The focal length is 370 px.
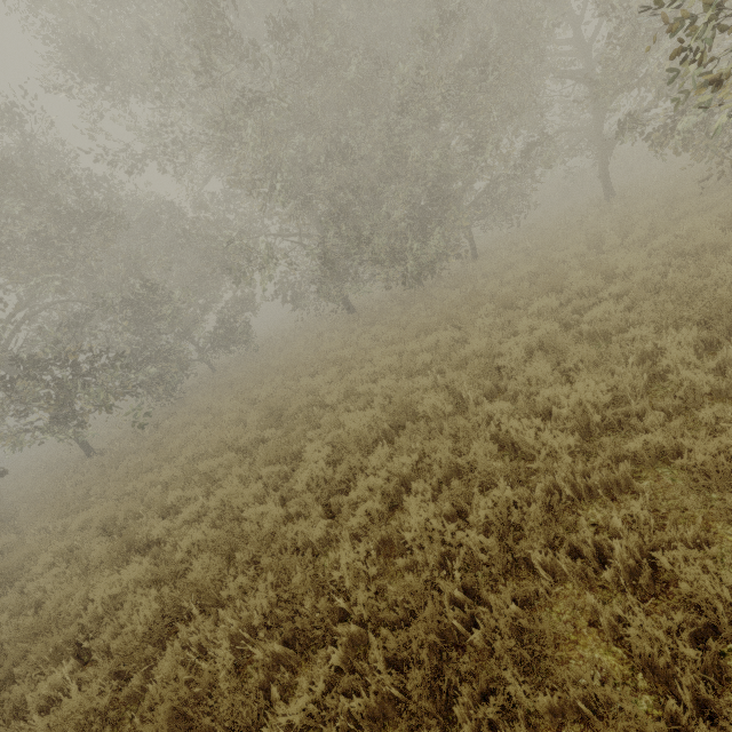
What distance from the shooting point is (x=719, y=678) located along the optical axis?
8.02 ft

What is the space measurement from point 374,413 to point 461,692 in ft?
15.5

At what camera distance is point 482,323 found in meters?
9.47

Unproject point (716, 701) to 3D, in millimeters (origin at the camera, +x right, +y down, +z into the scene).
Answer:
(2105, 2015, 2197)

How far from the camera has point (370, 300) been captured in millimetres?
21500

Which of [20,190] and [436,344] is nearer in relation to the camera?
[436,344]

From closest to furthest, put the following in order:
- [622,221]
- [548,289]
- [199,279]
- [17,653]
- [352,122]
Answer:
[17,653] → [548,289] → [622,221] → [352,122] → [199,279]

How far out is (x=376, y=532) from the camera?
4.71 meters

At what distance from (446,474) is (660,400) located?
2.85 metres

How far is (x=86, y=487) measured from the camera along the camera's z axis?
12570 mm

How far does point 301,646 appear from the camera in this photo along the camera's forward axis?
4.05 m

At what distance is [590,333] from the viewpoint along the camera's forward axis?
709 cm

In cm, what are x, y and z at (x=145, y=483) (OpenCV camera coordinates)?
(-622, 331, 1034)

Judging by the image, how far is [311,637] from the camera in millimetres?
4008

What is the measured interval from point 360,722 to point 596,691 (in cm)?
182

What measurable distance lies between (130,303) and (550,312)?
594 inches

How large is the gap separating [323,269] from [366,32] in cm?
864

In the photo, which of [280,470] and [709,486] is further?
[280,470]

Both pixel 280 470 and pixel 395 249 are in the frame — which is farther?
pixel 395 249

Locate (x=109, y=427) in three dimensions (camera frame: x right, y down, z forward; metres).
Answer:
(-15.50, 3.69, 22.09)

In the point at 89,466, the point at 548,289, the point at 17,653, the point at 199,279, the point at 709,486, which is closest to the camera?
the point at 709,486

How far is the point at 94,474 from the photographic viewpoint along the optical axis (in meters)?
14.1

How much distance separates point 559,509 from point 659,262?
7.29 metres
